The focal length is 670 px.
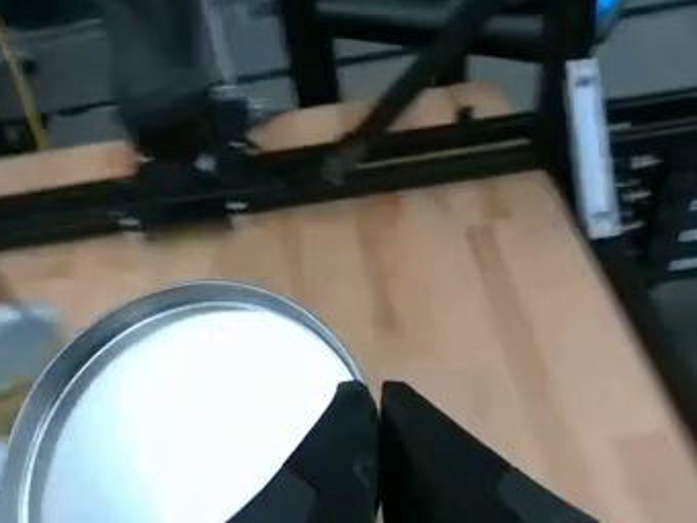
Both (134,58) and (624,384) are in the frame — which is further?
(134,58)

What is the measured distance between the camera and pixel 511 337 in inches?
20.41

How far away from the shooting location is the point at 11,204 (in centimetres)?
68.6

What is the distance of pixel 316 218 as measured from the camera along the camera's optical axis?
645 millimetres

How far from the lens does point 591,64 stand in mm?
587

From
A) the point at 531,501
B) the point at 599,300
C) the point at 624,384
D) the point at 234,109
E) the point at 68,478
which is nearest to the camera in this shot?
the point at 531,501

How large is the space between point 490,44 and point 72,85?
2.380 m

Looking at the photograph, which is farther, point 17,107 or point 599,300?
point 17,107

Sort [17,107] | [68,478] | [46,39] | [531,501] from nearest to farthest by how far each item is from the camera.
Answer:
[531,501], [68,478], [17,107], [46,39]

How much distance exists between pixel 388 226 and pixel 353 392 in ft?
1.745

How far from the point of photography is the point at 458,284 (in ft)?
1.857

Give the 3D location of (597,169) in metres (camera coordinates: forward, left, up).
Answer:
(0.589, -0.214, 0.079)

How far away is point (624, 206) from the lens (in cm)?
71.8

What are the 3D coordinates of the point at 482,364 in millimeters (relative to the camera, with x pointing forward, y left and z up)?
(503, -100, -78)

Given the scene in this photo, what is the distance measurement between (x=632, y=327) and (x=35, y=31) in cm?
329.6

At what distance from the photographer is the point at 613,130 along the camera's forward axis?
0.671m

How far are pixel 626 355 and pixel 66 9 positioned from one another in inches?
133.07

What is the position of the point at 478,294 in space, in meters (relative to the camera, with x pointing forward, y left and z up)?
(0.556, -0.107, -0.028)

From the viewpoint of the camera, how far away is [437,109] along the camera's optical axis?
0.740 metres

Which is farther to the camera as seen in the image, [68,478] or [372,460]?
[68,478]

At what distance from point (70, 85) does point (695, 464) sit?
9.171ft

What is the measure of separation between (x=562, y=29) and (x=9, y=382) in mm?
495

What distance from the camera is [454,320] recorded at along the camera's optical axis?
0.536 metres
